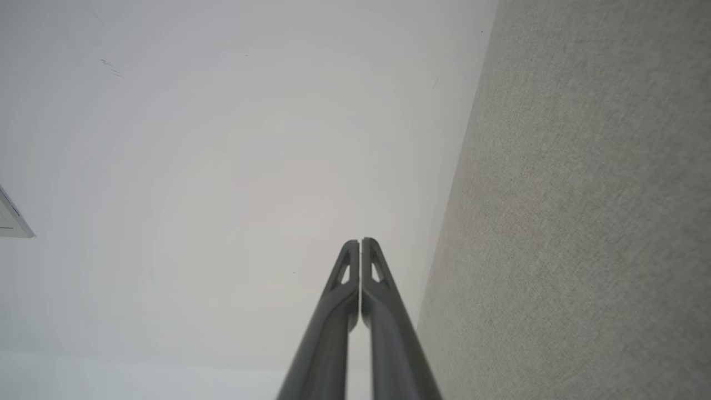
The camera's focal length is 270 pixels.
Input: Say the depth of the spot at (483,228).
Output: approx. 29.4 cm
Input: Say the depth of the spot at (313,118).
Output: approx. 55.7 cm
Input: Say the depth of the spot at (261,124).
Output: approx. 55.5 cm
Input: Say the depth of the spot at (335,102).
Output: approx. 54.6 cm
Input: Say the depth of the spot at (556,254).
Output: approx. 18.7 cm
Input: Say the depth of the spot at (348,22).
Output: approx. 48.8 cm
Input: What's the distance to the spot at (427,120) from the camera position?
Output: approx. 56.7 cm
